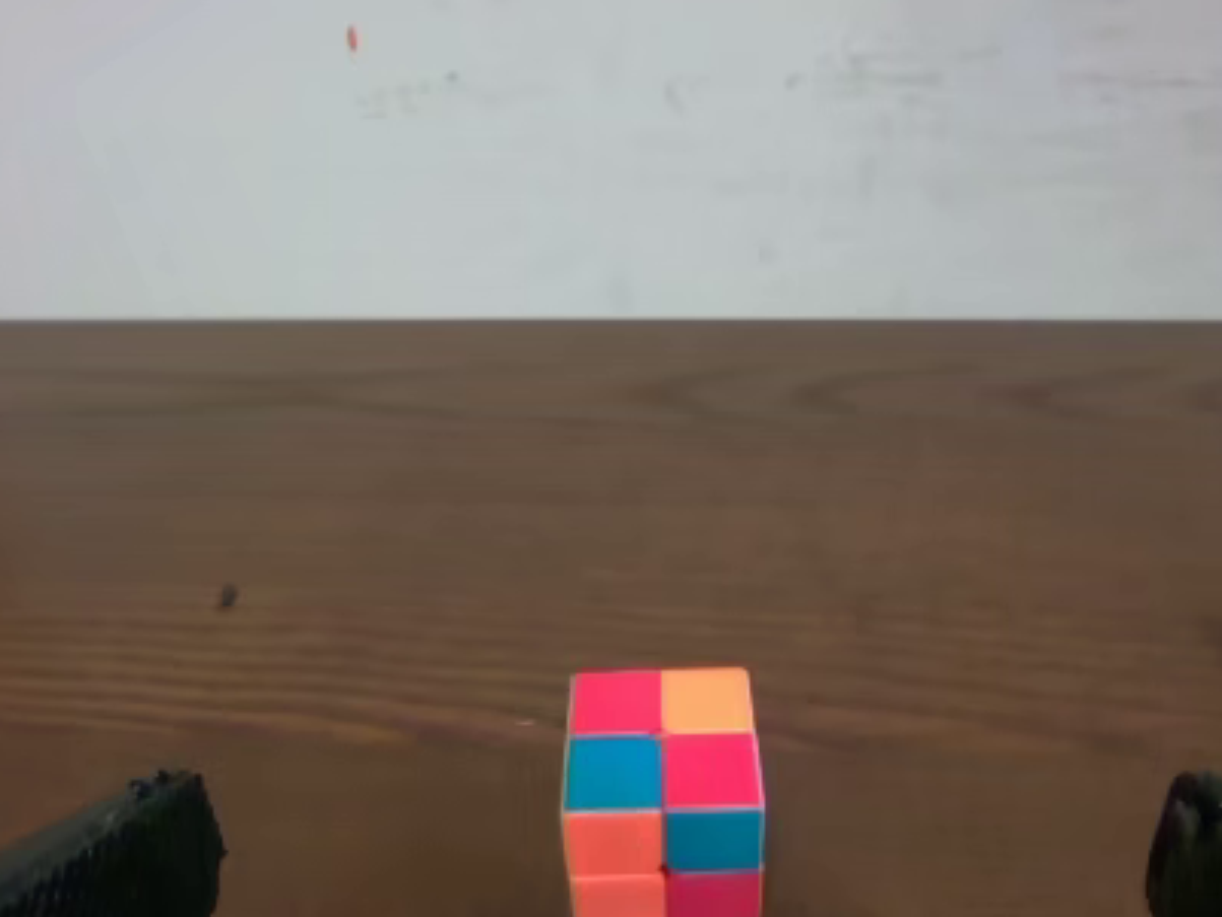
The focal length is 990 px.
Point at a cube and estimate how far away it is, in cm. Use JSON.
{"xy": [665, 763], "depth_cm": 25.0}
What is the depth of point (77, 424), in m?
0.517
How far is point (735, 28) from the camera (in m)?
0.526
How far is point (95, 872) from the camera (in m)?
0.080
